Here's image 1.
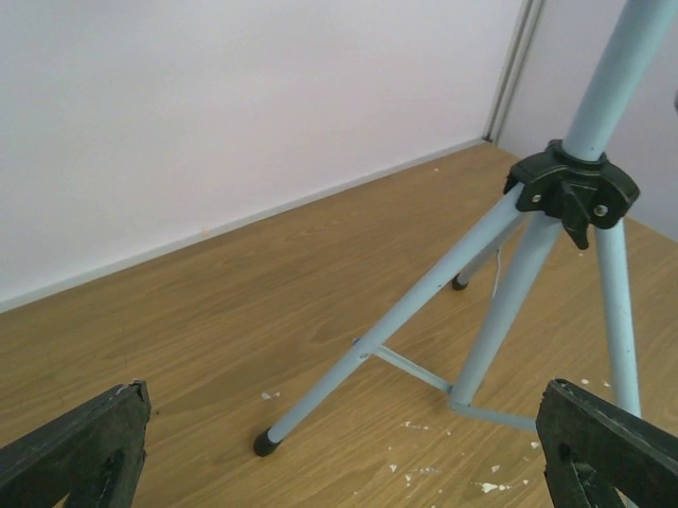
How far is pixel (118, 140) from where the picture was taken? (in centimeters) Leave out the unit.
47
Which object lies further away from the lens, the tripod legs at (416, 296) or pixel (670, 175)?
pixel (670, 175)
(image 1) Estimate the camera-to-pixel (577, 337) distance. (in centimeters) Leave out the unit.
49
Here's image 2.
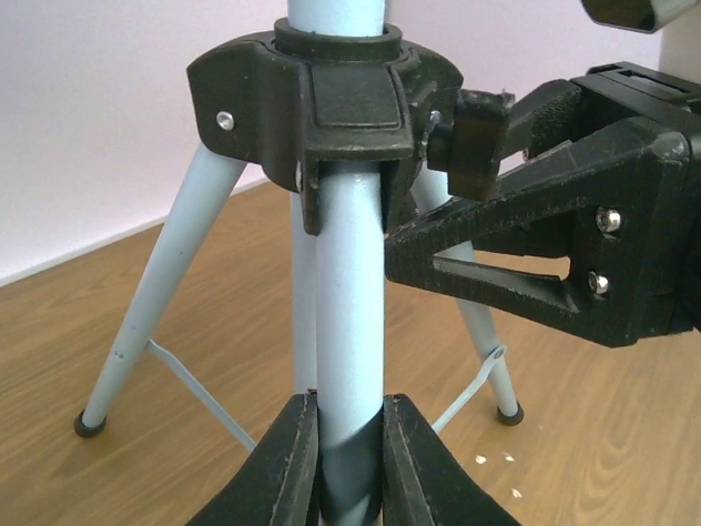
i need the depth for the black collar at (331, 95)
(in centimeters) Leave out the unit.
8
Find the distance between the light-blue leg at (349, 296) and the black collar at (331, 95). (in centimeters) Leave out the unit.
4
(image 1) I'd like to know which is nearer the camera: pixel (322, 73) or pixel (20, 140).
pixel (20, 140)
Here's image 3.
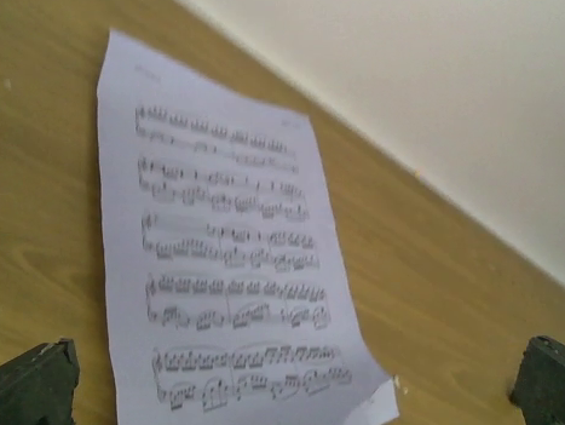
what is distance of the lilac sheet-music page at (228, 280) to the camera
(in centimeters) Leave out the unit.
34
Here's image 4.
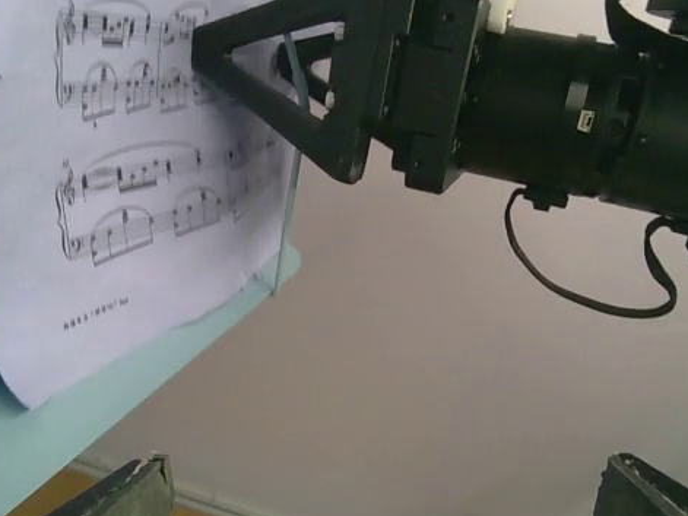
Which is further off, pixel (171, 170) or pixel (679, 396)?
pixel (679, 396)
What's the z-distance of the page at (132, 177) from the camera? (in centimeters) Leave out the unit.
20
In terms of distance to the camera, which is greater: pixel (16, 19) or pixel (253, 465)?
pixel (253, 465)
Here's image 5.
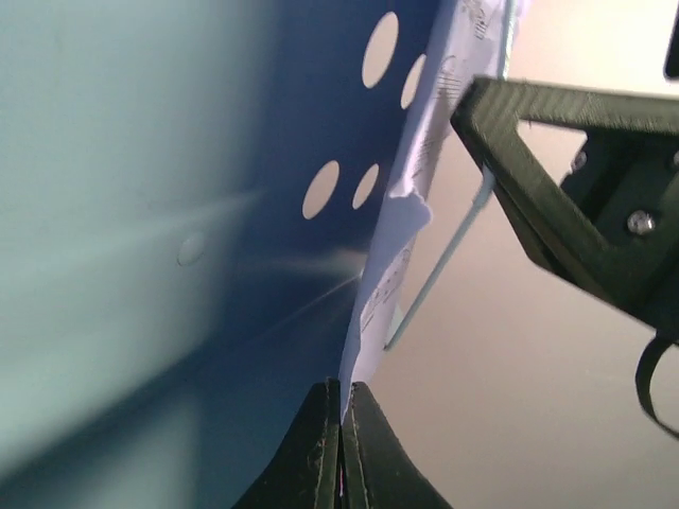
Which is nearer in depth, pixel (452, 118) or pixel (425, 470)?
pixel (452, 118)
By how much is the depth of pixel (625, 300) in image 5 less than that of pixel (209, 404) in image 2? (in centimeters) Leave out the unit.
20
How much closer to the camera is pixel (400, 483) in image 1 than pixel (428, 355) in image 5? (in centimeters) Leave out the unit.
16
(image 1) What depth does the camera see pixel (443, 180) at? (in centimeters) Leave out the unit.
73
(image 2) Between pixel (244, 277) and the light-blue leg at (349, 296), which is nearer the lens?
light-blue leg at (349, 296)
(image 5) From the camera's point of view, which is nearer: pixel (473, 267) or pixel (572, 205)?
pixel (572, 205)
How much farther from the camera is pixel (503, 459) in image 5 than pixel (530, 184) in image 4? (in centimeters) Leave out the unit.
34
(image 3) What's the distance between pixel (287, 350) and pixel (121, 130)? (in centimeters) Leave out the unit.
20
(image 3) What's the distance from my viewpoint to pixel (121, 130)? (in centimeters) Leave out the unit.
34
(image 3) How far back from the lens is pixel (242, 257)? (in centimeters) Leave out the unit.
35
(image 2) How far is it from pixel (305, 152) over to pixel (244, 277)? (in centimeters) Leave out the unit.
40
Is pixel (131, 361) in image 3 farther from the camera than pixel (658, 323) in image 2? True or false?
True.
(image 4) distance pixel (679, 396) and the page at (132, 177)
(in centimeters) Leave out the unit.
58
